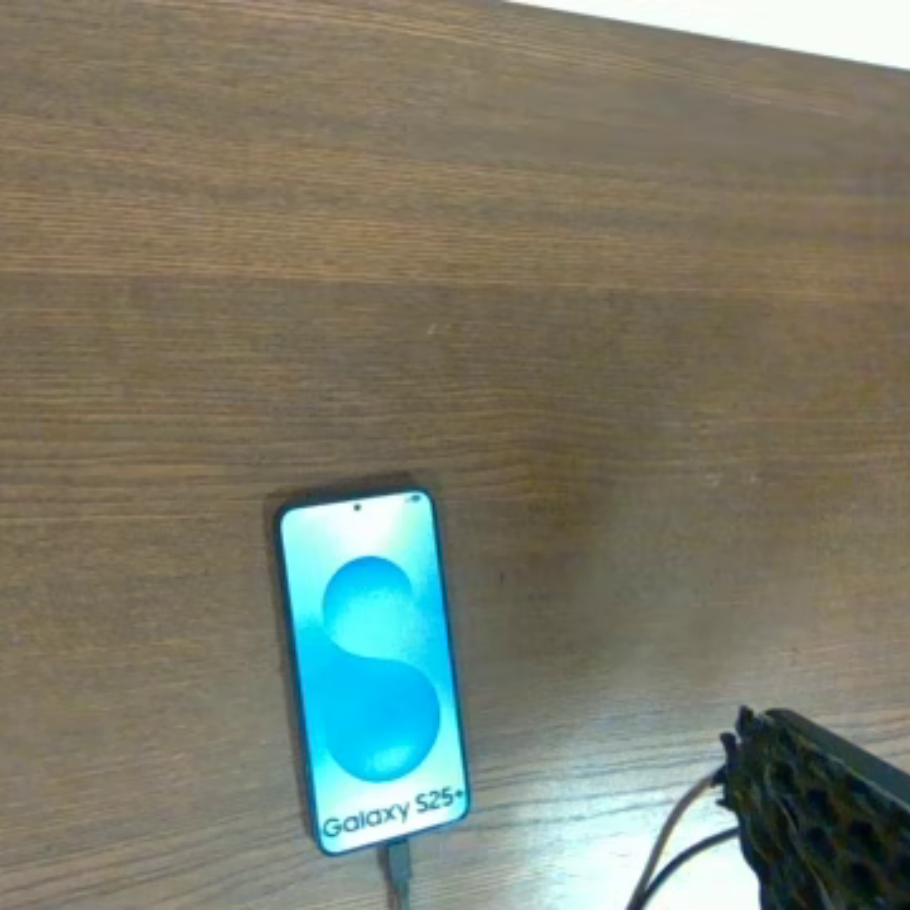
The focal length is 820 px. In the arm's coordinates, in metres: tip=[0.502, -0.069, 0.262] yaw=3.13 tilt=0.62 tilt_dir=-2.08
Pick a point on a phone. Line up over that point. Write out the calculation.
Phone: at (357, 542)
Going straight down, the gripper lands at: (158, 579)
Gap right in the image ≈ 0.086 m
Gap up in the image ≈ 0.017 m
Image right, in the arm's axes = (cos(yaw), sin(yaw)) = (cos(3.13), sin(3.13)) = (-1.000, 0.012)
Image up, in the arm's axes = (-sin(yaw), cos(yaw)) = (-0.012, -1.000)
Move = gap right × image right + gap up × image up = 0.086 × (-1.000, 0.012) + 0.017 × (-0.012, -1.000) = (-0.086, -0.016) m
Goal = tip + move = (0.502, -0.069) + (-0.086, -0.016) = (0.416, -0.085) m
Distance to move = √((-0.086)² + (-0.016)²) = 0.087 m
Lined up to begin with (within 0.02 m)? 0.087 ≥ 0.02, so no
